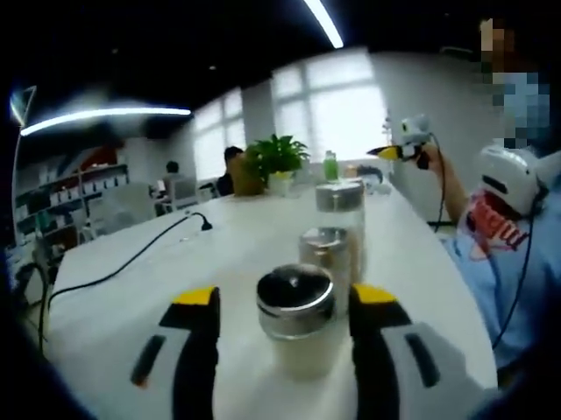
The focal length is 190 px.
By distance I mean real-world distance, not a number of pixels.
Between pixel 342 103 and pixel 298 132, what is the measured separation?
808 millimetres

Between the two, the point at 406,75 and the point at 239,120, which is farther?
the point at 239,120

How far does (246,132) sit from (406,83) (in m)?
2.750

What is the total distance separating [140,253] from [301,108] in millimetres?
2778

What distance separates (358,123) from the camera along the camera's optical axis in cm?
218.7

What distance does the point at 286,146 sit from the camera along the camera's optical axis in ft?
3.502

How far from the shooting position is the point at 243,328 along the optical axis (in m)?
0.154

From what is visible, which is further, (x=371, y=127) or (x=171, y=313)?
(x=371, y=127)

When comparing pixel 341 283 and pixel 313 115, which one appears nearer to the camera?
pixel 341 283

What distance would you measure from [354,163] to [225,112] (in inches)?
104.32

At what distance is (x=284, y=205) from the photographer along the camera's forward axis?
750 mm

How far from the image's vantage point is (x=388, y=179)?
214.0 centimetres

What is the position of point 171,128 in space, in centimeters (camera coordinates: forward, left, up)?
(427.1, 336.3, 232.9)

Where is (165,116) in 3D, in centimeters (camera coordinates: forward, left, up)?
(356.2, 311.2, 234.0)

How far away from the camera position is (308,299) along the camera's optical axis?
0.079m

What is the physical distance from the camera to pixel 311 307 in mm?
76

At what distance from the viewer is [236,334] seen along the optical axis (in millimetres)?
145

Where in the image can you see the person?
[513, 254]
